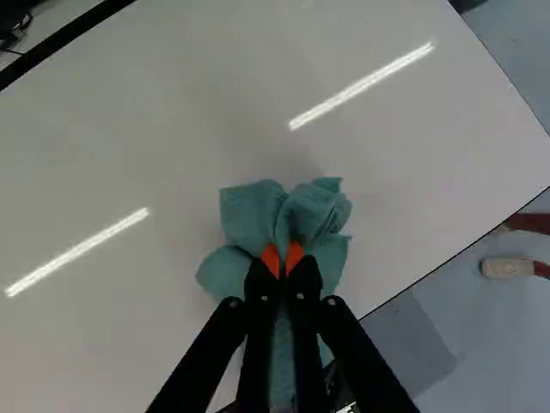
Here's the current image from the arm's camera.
[request] Is pixel [412, 132] out past 400 mm from the camera? Return a boolean.
[reply] false
[request] Need the closer of pixel [206, 107] and pixel [430, 289] to the camera.
[reply] The closer one is pixel [206, 107].
[request] How distant is pixel [66, 87] from pixel [79, 291]?
[reply] Around 310 mm.
[request] What distance is pixel [107, 213] from the camera at?
[reply] Maybe 291 mm.
